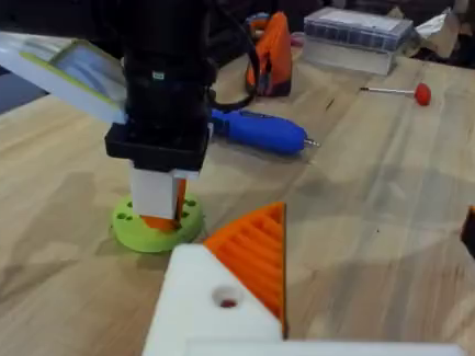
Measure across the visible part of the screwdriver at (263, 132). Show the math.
Actual size ≈ 4.5 cm
Opposite edges: (260, 147), (269, 115)
Size in pixels = sqrt((269 - 260)^2 + (147 - 115)^2) = 33 px
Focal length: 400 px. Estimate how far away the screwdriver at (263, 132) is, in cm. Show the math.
Depth = focal length * actual size / size in pixels = 400 * 4.5 / 33 = 54.5 cm
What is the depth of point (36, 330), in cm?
31.5
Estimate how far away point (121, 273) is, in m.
0.365
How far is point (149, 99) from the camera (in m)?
0.272
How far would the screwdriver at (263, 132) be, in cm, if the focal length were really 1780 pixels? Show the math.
Depth = focal length * actual size / size in pixels = 1780 * 4.5 / 33 = 242.7 cm
